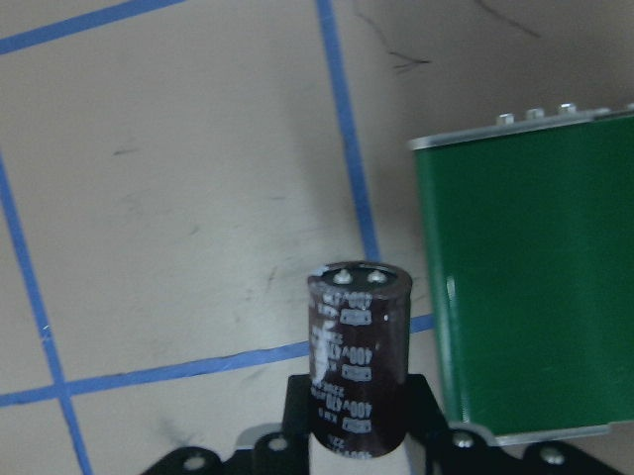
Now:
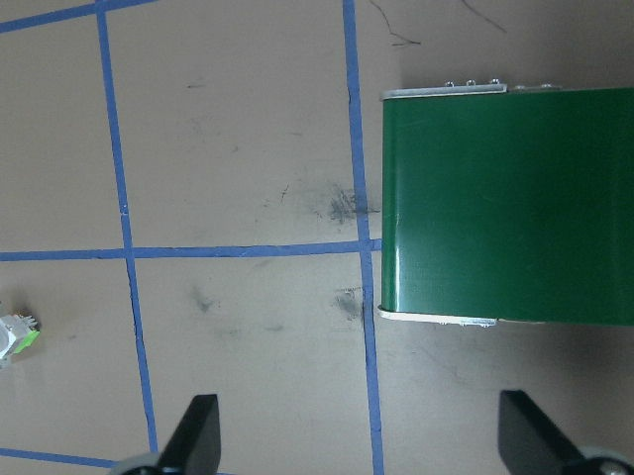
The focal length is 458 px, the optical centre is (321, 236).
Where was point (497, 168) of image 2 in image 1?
[595, 227]
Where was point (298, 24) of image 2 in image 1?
[259, 52]
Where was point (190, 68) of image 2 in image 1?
[113, 127]
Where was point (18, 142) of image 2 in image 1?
out of view
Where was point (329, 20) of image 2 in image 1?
[301, 43]
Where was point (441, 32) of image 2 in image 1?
[454, 45]
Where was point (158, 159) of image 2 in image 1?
[86, 256]
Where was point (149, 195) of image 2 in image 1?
[78, 307]
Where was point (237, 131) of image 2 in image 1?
[193, 204]
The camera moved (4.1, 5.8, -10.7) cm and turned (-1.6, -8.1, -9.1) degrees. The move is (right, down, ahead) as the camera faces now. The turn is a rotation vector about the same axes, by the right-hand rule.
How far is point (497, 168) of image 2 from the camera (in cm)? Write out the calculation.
Match in image 1: (595, 227)
Lens distortion: small
Without the rotation = (595, 227) rotated by (1.6, 8.1, 9.1) degrees = (690, 266)
Parallax in x = 690 − 497 = 193 px
Pixels from centre = 690 − 321 = 369 px
Depth = (focal length × move right − pixels from centre × move ahead) / parallax = (458 × 4.1 − 369 × (-10.7)) / 193 = (1877.8 − (-3948.3)) / 193 = 5826.1 / 193 = 30.2 cm
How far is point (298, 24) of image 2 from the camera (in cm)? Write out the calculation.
Match in image 1: (259, 52)
Lens distortion: small
Without the rotation = (259, 52) rotated by (1.6, 8.1, 9.1) degrees = (355, 35)
Parallax in x = 355 − 298 = 57 px
Pixels from centre = 355 − 321 = 34 px
Depth = (focal length × move right − pixels from centre × move ahead) / parallax = (458 × 4.1 − 34 × (-10.7)) / 57 = (1877.8 − (-363.8)) / 57 = 2241.6 / 57 = 39.3 cm
